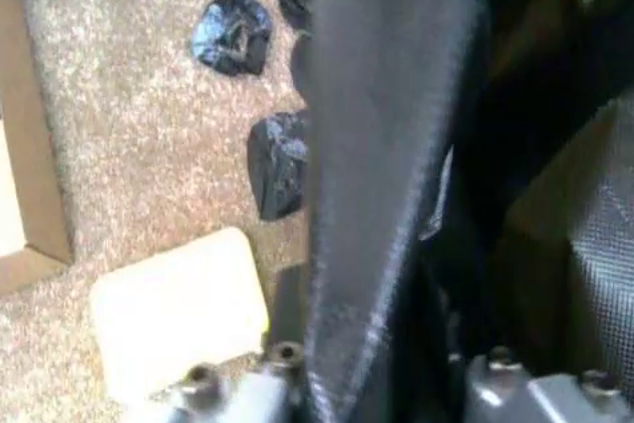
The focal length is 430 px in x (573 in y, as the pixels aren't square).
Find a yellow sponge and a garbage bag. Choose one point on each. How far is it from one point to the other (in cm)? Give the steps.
Yellow sponge: pixel (173, 311), depth ≈ 29.7 cm
Garbage bag: pixel (233, 31), depth ≈ 35.3 cm
Gap across the image ≈ 17.0 cm
Depth gap = 35.3 - 29.7 = 5.6 cm
Straight-line distance = sqrt(gap across the image^2 + depth gap^2) = sqrt(17.0^2 + 5.6^2) = 17.9 cm
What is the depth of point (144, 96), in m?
0.34
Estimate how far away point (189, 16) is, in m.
0.35
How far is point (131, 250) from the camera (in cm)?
32.5
